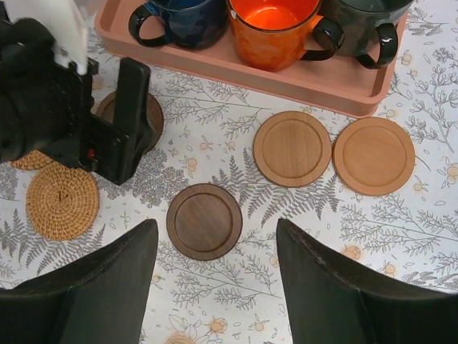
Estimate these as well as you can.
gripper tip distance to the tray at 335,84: 281 millimeters.
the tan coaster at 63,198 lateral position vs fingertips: Left 193 millimeters.
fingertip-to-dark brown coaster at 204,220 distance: 220 millimeters.
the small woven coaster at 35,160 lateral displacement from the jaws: Left 235 millimeters.
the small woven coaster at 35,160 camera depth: 399 millimeters.
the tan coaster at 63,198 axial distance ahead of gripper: 157 millimeters.
